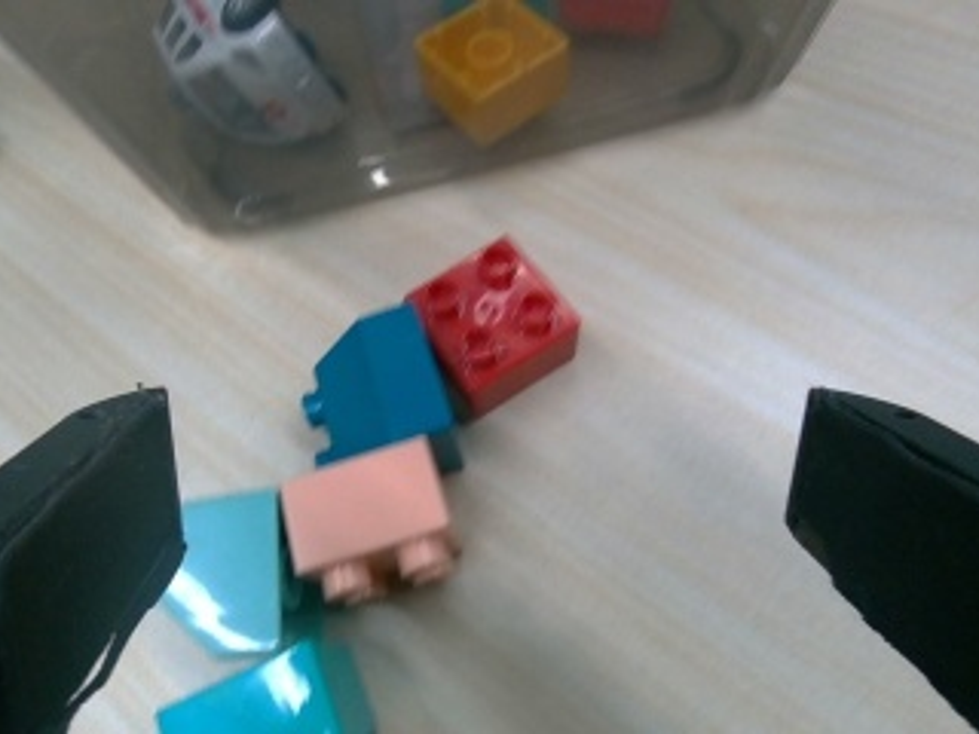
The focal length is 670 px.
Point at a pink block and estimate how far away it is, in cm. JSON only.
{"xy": [368, 518], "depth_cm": 13.1}
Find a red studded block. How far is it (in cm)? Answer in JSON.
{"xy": [491, 322], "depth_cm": 15.9}
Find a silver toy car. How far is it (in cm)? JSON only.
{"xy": [243, 59], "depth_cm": 14.3}
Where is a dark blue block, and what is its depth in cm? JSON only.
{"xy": [377, 380], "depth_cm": 14.3}
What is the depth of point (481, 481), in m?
0.163
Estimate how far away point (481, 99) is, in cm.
16.8
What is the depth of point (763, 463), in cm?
15.6
